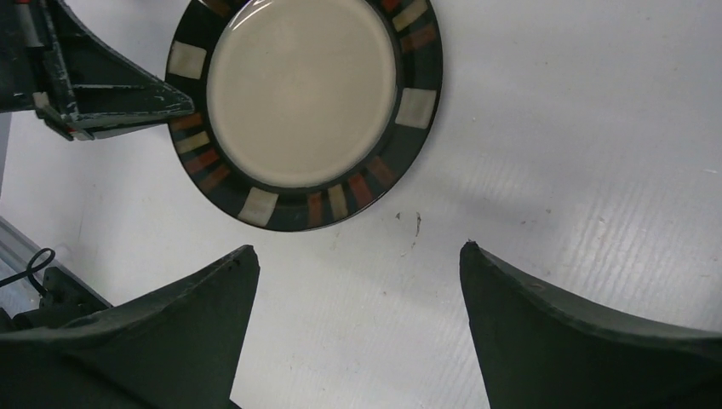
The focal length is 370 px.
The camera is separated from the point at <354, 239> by 28.3 centimetres.
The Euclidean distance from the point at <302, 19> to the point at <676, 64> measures 24.2 centimetres.
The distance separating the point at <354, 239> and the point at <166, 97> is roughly 18.4 centimetres.
